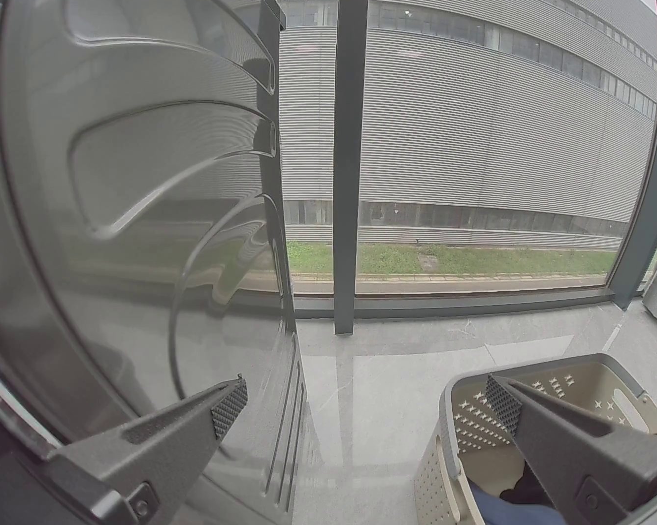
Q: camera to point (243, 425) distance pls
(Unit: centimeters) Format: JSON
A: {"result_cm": 23.8}
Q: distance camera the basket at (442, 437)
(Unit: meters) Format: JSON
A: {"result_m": 0.270}
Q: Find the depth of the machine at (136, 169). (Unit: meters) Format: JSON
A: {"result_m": 0.110}
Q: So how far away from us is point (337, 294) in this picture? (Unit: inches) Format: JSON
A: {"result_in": 32.0}
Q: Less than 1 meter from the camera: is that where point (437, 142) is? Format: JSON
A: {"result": true}
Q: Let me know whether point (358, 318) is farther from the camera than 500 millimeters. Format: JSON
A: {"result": true}
